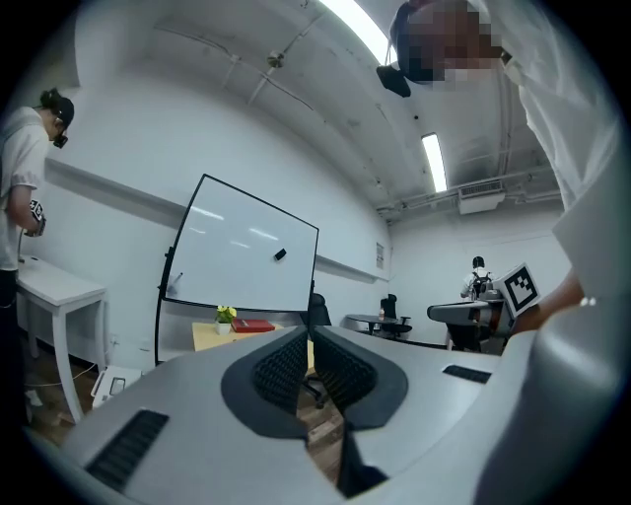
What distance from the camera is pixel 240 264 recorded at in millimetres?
1035

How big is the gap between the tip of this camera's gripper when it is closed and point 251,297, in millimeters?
1104

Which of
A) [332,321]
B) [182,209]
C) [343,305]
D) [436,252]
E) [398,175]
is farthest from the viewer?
[436,252]

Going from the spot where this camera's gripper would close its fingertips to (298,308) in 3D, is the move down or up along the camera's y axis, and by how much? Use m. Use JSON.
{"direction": "down", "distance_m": 0.470}

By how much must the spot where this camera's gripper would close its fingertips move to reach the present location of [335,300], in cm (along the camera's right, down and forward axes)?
(32.9, 66.6, 206.7)

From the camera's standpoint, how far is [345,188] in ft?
8.269

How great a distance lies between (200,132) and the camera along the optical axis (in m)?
0.968

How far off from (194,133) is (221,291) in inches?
56.78

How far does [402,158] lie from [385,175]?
49.3 cm

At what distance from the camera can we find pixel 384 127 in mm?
1703

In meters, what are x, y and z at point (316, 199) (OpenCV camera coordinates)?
(0.049, -0.719, 1.951)

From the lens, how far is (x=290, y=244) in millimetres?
1369

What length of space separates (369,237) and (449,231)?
200.5cm

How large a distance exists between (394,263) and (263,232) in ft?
11.347

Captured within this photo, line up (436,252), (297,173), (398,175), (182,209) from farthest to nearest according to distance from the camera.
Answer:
(436,252)
(398,175)
(297,173)
(182,209)

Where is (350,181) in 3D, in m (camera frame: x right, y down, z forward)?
(0.721, -1.377, 2.691)

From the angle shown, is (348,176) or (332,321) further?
(348,176)

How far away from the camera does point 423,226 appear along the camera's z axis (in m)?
3.215

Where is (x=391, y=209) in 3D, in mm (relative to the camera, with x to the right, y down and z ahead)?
(1908, -1051, 3305)

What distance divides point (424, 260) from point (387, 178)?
204.6cm

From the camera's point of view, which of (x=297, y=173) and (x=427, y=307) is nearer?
(x=297, y=173)

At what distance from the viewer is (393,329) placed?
8.873ft

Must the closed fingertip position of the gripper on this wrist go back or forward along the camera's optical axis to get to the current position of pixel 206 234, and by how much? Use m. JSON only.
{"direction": "forward", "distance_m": 0.779}

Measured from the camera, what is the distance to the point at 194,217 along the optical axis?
0.837m

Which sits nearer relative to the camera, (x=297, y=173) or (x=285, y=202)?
(x=285, y=202)

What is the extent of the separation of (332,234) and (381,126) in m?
1.802

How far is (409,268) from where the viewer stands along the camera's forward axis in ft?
10.555
